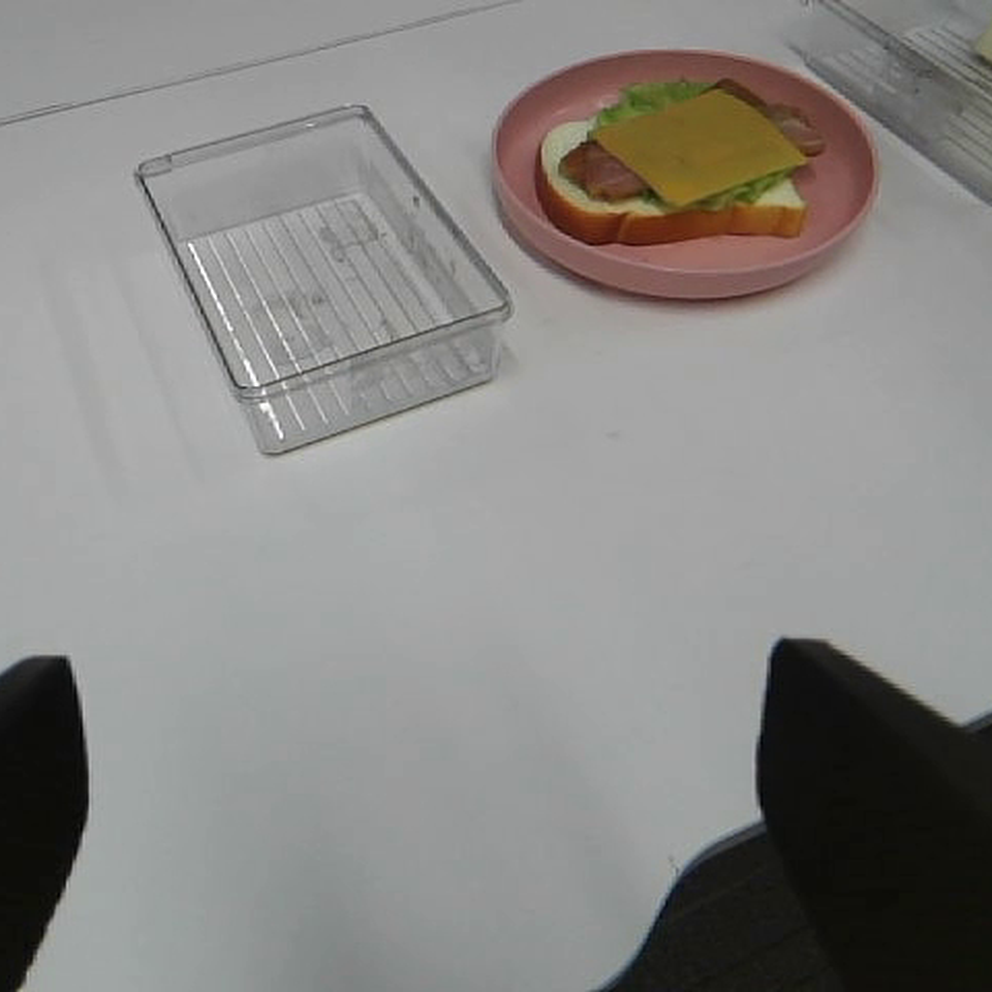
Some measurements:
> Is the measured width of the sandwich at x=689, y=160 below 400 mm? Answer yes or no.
yes
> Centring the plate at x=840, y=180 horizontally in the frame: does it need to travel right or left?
left
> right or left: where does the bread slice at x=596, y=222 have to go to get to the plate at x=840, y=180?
right
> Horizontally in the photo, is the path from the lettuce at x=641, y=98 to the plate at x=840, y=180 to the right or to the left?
right
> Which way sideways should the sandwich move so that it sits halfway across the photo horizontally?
left
